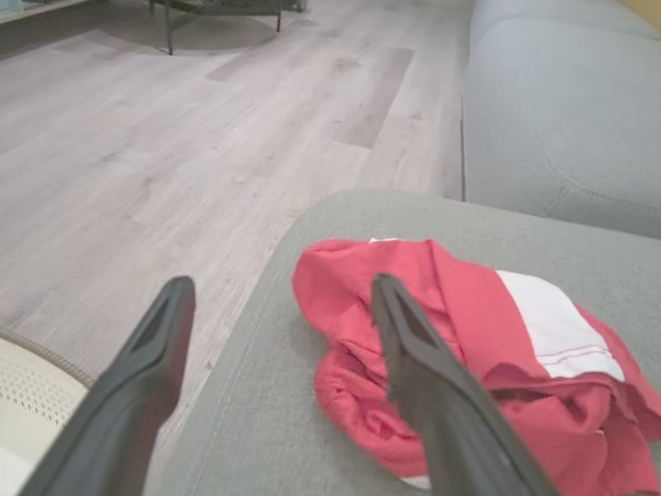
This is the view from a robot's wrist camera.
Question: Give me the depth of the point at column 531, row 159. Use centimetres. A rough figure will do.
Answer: ~71 cm

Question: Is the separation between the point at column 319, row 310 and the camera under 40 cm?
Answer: yes

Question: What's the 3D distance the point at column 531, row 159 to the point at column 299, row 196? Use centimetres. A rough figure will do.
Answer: ~58 cm

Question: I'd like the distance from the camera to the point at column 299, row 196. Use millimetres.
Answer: ~1143 mm

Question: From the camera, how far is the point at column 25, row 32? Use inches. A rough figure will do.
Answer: ~78 in

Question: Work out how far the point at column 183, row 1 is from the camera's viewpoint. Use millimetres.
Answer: ~2431 mm

